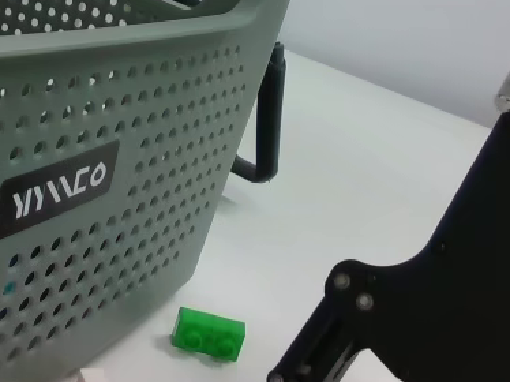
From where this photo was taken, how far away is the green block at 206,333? It's about 380 mm away.
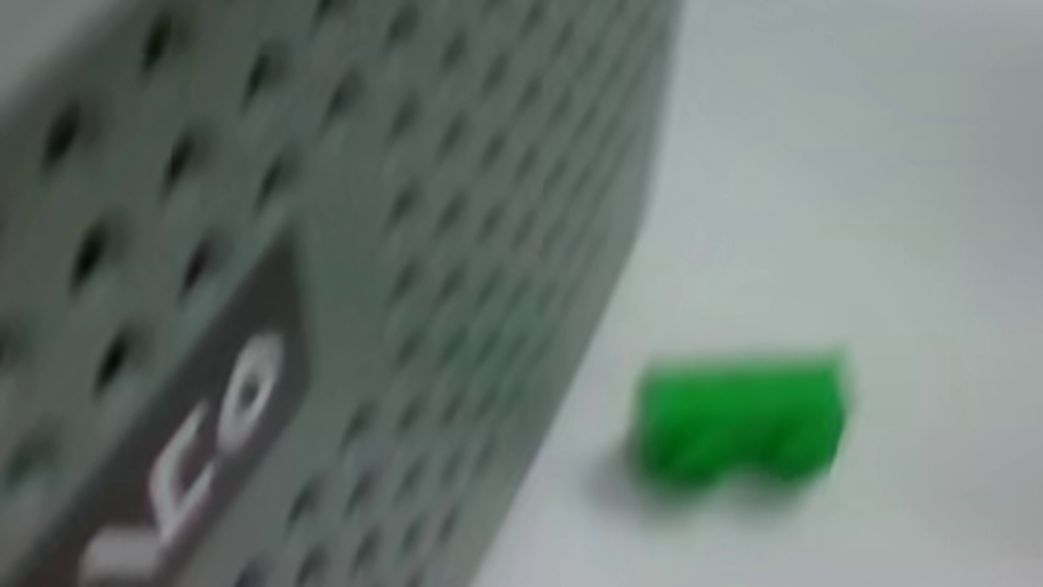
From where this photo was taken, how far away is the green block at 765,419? It's about 263 mm away.
